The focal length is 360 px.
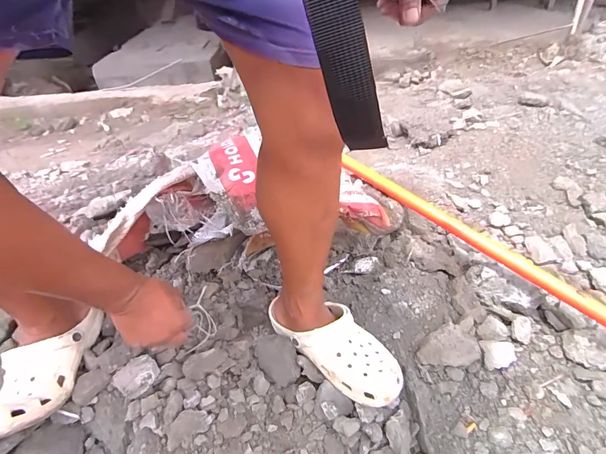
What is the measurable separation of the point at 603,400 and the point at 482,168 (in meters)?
0.755

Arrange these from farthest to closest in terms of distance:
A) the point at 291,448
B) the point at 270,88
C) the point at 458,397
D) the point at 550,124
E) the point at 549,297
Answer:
1. the point at 550,124
2. the point at 549,297
3. the point at 458,397
4. the point at 291,448
5. the point at 270,88

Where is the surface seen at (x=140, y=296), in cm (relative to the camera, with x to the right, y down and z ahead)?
(-22.0, 9.4, 49.0)

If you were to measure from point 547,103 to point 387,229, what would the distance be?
1.171m

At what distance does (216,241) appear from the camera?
2.547ft

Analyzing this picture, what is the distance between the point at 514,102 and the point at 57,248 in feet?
5.883

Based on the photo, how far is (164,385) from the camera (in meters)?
0.643

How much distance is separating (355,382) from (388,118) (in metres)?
1.207

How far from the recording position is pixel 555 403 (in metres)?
0.673

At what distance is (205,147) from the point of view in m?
1.591

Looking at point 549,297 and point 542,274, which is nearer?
point 542,274

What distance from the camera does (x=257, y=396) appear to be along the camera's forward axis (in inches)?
25.49

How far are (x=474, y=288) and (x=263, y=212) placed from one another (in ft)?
1.818

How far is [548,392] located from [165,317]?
709 millimetres

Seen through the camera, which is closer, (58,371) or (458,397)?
(58,371)

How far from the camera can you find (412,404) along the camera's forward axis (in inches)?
26.16

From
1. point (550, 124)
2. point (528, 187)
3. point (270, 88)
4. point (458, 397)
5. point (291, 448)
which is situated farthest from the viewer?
point (550, 124)

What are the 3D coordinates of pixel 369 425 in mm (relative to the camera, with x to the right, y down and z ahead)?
(111, 333, 608)

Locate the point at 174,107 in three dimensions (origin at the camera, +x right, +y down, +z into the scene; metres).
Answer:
(-0.879, -0.816, 2.472)

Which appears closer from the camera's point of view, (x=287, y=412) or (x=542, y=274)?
(x=287, y=412)

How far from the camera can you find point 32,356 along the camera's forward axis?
604 mm

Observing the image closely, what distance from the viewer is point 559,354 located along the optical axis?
0.739 m

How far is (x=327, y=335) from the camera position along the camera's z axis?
63.7 cm
